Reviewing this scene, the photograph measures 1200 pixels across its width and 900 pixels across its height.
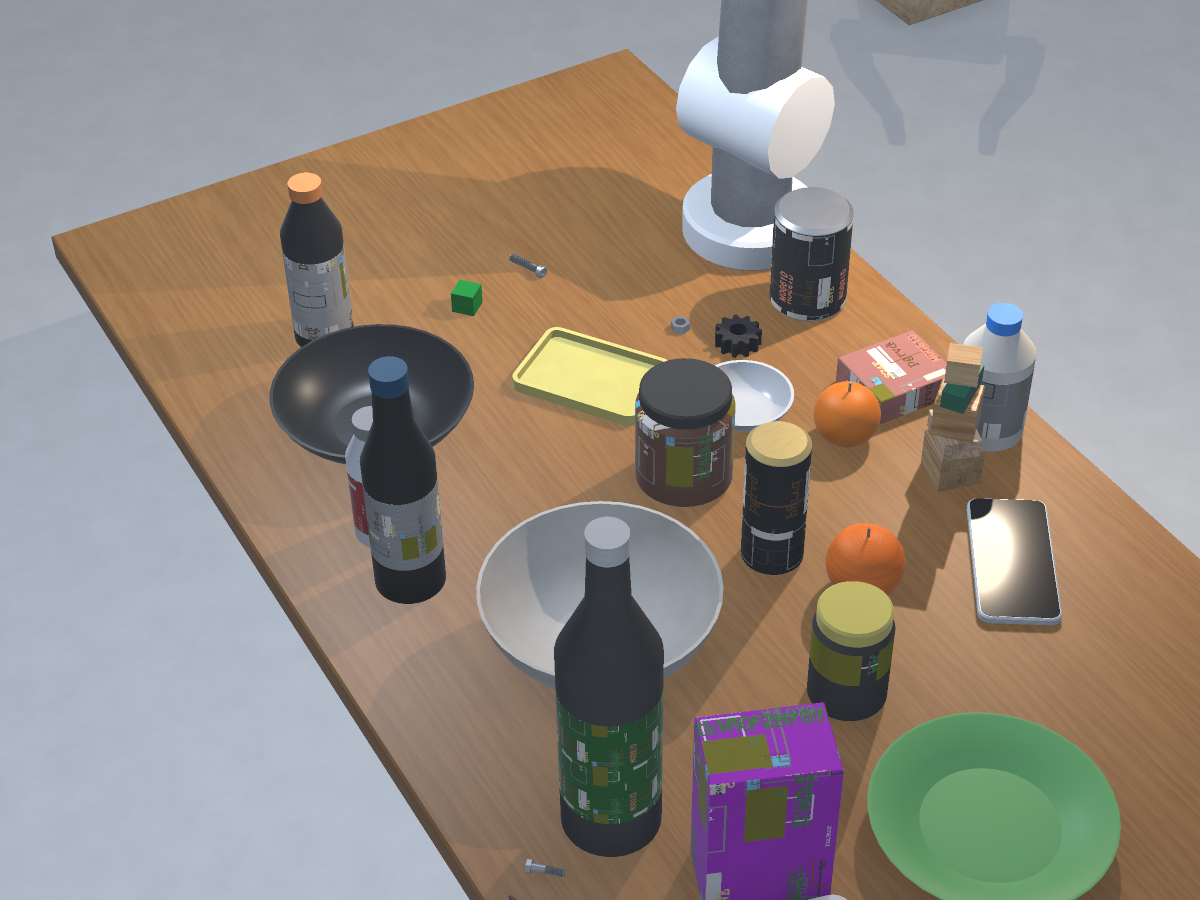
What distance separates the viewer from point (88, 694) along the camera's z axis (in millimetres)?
2527

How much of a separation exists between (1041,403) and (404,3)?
147.5cm

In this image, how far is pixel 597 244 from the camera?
81.26 inches

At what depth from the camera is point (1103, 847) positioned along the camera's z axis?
1495 millimetres

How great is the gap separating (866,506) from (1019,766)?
304 millimetres

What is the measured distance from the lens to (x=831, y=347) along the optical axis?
6.371 feet

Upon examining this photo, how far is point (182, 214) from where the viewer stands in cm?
211.0

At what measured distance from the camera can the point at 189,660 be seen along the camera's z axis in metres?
2.56

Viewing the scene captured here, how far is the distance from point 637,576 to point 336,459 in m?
0.29

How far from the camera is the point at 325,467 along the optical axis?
182.9cm

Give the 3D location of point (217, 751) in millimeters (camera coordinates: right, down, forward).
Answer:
(-458, 361, 2459)

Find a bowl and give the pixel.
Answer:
(341,385)

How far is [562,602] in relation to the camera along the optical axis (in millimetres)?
1696

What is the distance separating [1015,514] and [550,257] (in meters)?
0.56

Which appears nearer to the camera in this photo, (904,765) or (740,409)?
(904,765)

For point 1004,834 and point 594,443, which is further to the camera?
point 594,443

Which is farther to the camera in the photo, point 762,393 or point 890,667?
point 762,393

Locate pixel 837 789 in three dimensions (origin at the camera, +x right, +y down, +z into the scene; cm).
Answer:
(16.1, 23.0, 139.3)
